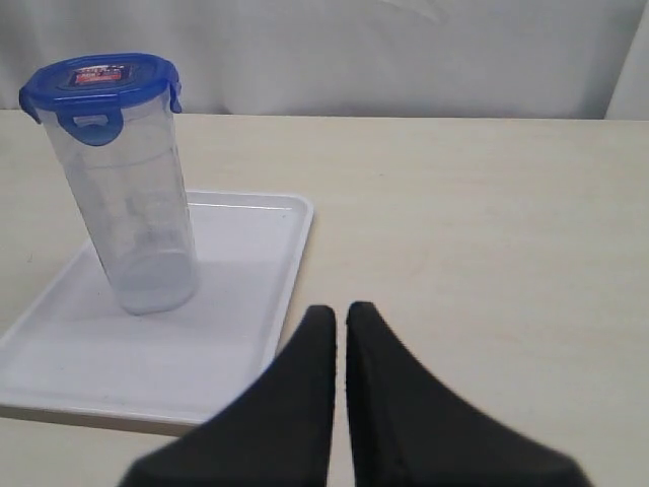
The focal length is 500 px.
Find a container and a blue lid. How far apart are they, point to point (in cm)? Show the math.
Container: at (104, 107), depth: about 28.7 cm
Blue lid: at (102, 83), depth: about 29.7 cm
Gap across the image: about 1.7 cm
Depth gap = 29.7 - 28.7 = 1.0 cm
Total distance = sqrt(gap across the image^2 + depth gap^2) = sqrt(1.7^2 + 1.0^2) = 2.0 cm
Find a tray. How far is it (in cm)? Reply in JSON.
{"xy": [82, 357], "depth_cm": 35.5}
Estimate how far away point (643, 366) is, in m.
0.33
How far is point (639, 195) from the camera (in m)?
0.51
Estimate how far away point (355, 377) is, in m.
0.10
